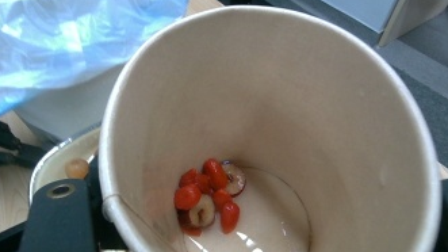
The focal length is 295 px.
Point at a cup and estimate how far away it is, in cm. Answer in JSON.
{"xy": [313, 85], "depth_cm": 10.9}
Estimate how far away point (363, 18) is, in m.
1.500
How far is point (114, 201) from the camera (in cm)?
6.1
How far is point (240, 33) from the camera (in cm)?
10.3
